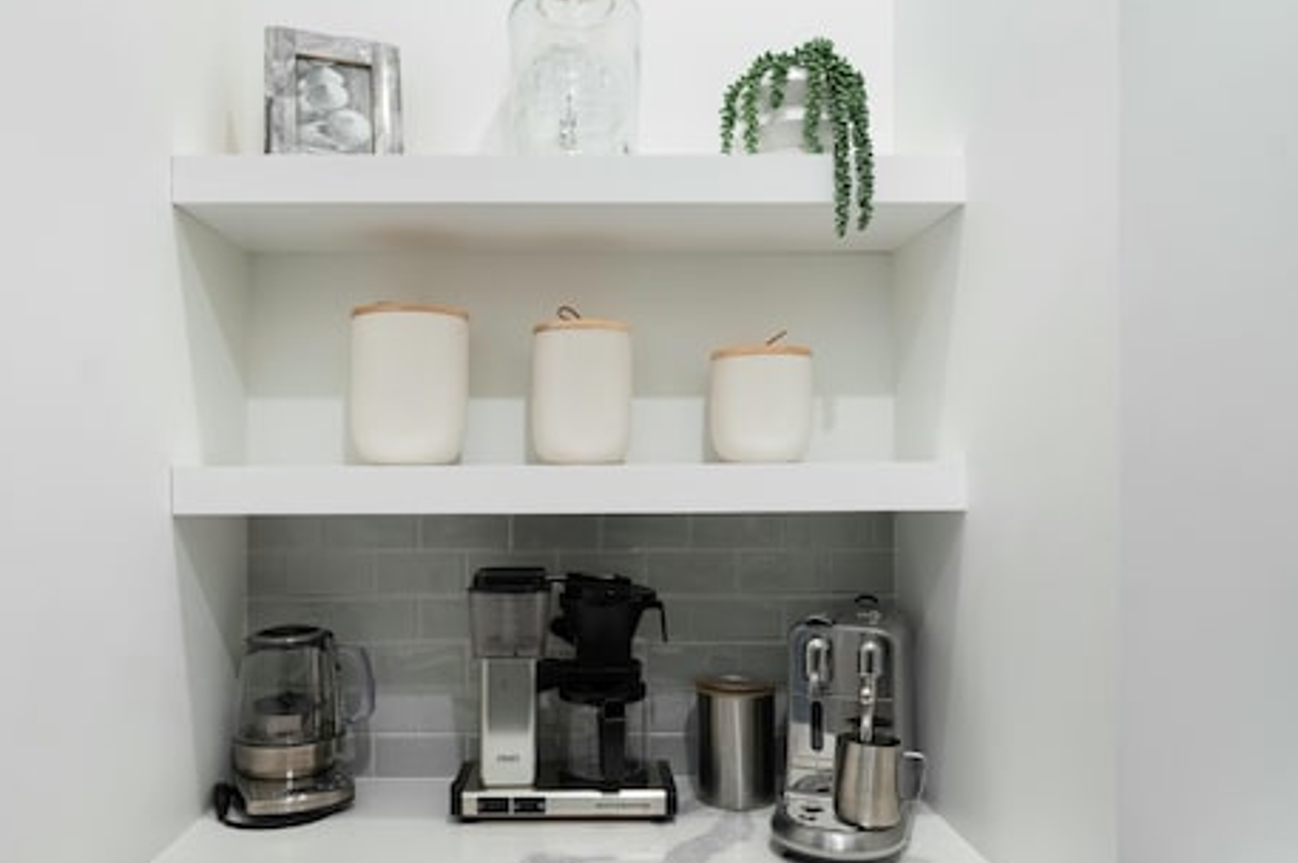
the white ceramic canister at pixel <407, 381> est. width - 0.15 m
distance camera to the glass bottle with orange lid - 1.53 m
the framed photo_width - 0.19 m
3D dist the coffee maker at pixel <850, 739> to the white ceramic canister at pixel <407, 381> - 0.72 m
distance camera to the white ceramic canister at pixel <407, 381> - 1.47 m
